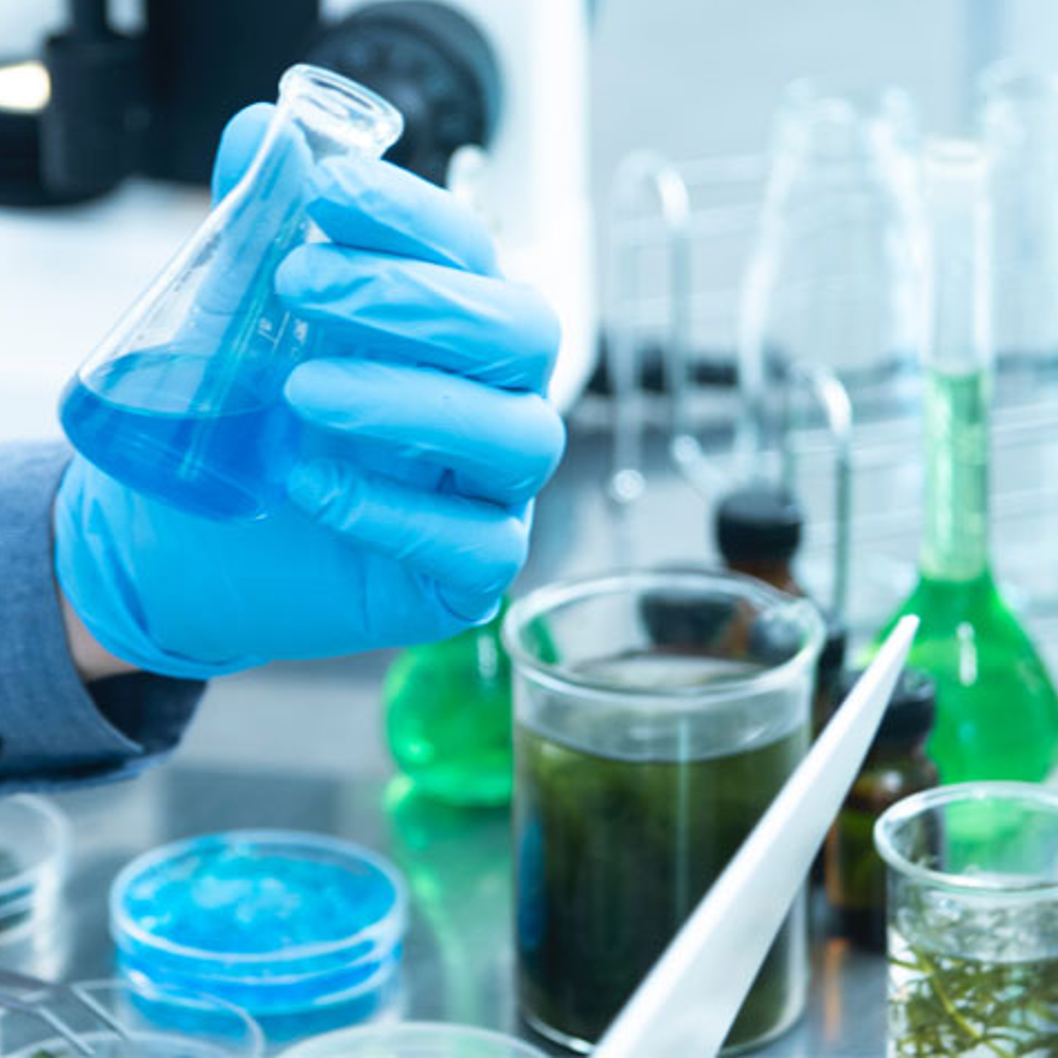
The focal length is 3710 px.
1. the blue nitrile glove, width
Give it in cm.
11.5cm
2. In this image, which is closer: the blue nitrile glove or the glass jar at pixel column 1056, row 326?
Closer: the blue nitrile glove
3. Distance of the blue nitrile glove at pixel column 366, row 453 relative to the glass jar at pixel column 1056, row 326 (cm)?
Around 45.3cm, point to point.
